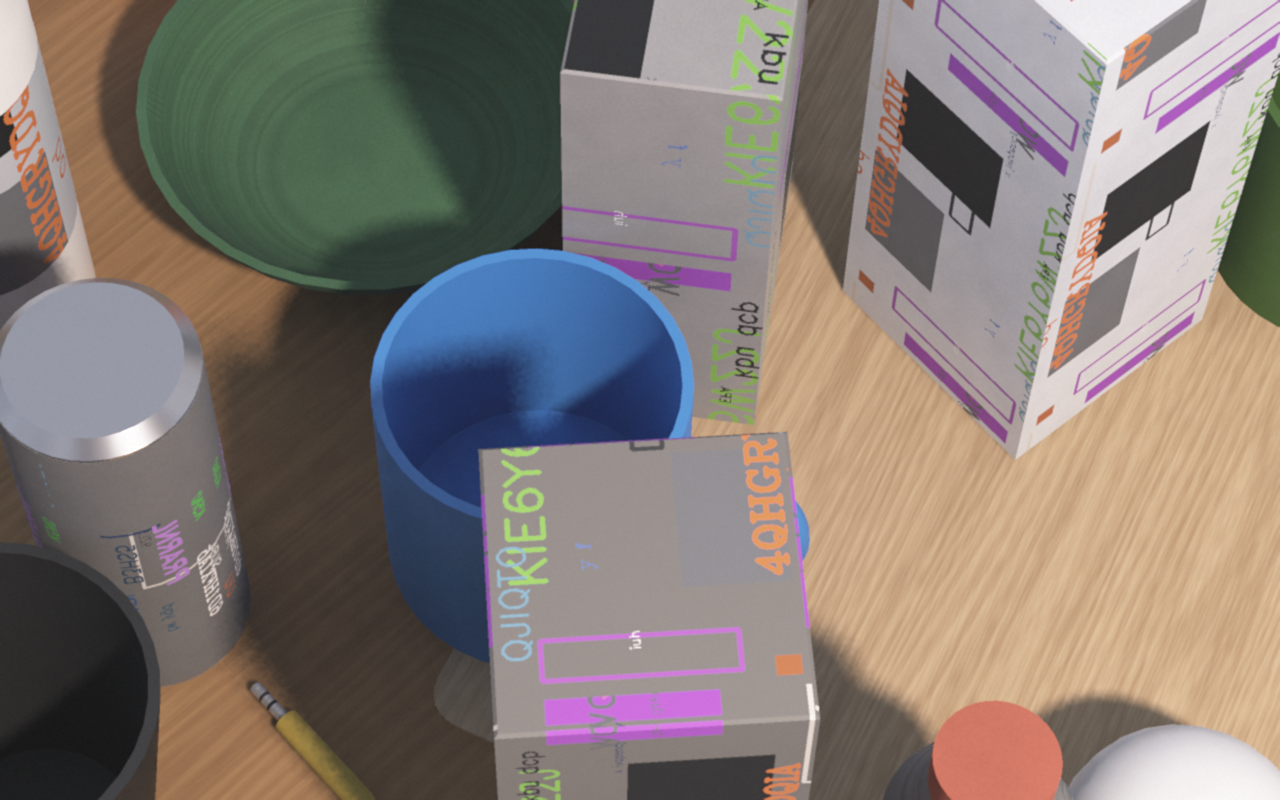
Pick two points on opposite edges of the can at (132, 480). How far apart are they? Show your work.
Real span ≈ 5.2 cm
Edge pixels: (22, 503), (224, 462)
Span in pixels = √((224 - 22)² + (503 - 462)²) = 206 px
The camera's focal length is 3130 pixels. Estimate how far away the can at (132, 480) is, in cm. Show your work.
Depth = focal length · real span / span in pixels = 3130 · 5.2 / 206 = 79.0 cm
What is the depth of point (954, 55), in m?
0.801
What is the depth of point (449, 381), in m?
0.879
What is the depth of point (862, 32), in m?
0.987
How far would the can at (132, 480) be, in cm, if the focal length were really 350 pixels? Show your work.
Depth = focal length · real span / span in pixels = 350 · 5.2 / 206 = 8.8 cm
